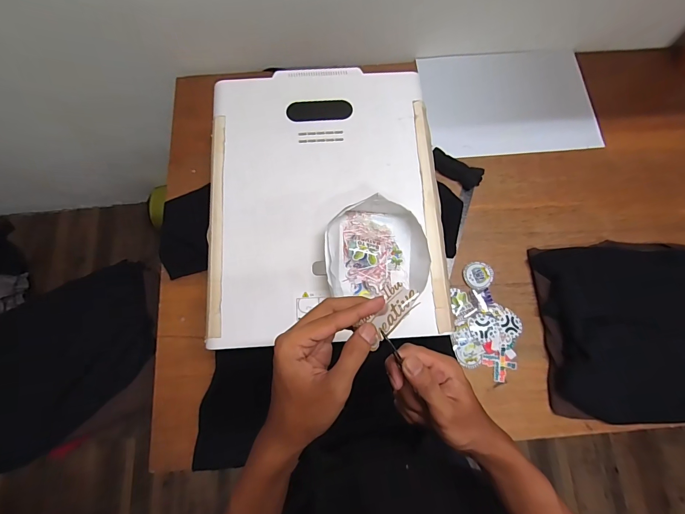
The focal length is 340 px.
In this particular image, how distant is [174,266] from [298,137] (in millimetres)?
392

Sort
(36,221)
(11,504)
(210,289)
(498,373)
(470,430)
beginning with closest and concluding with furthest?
(470,430) → (210,289) → (498,373) → (11,504) → (36,221)

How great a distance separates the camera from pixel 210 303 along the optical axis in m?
0.56

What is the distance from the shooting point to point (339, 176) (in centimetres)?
61.5

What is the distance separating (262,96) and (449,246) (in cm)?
49.1

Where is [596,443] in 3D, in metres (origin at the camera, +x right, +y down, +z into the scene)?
(1.021, 0.751, 1.373)

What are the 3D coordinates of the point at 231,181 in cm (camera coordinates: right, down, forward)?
(-19.8, -13.5, 60.7)

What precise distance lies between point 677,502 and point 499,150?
1.57 metres

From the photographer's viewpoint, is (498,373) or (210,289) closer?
(210,289)

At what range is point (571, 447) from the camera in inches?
53.57

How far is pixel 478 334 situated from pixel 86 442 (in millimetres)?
1476

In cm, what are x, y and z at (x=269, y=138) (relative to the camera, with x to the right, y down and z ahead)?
(-13.5, -21.9, 62.9)

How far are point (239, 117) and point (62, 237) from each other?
1.54m

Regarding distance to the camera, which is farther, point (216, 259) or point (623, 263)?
point (623, 263)

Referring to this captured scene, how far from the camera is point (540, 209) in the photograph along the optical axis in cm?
78.5

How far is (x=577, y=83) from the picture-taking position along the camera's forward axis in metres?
0.84

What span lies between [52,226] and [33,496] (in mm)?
1147

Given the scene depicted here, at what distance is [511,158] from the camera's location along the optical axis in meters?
0.79

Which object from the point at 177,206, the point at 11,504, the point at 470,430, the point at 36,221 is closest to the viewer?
the point at 470,430

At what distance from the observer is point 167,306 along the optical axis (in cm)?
70.4

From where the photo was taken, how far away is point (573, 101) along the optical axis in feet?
2.76

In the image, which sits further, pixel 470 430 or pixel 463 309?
pixel 463 309

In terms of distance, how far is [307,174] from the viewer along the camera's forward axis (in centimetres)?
61.4
